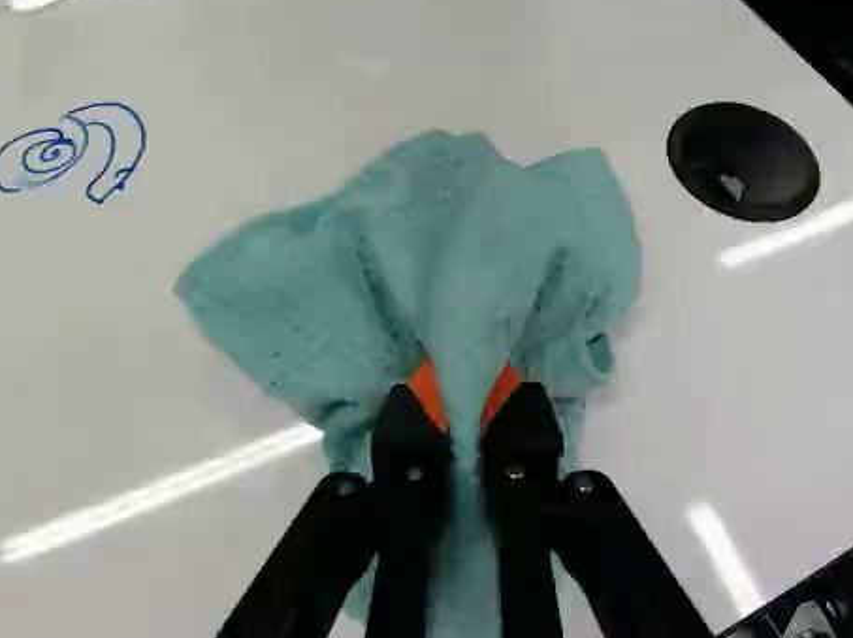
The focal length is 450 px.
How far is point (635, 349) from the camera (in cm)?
21.8
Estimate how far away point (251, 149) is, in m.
0.263
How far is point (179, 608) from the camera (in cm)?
17.0
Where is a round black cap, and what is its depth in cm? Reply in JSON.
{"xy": [746, 162], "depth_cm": 26.5}
